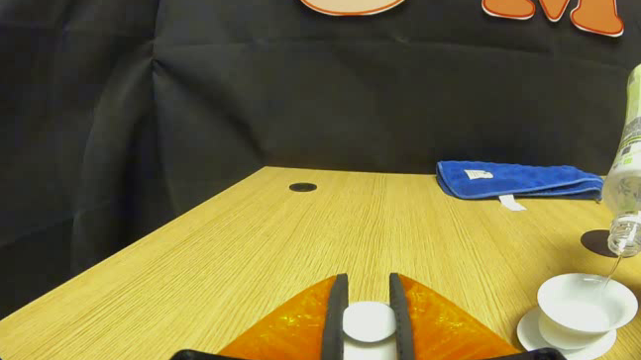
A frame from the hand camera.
nearest pick (the dark round coaster at pixel (601,241), the folded blue cloth at pixel (516,179)) = dark round coaster
depth reading for the white teacup lid at pixel (369,347) (cm) = 9.8
nearer of pixel (376,351) and pixel (108,111) = pixel (376,351)
viewer distance to pixel (146,81) (cm) = 61.1
depth separation pixel (147,307) to pixel (268,153) (cm) = 52.5
sensor-to-pixel (127,140) distance (cm) = 59.5
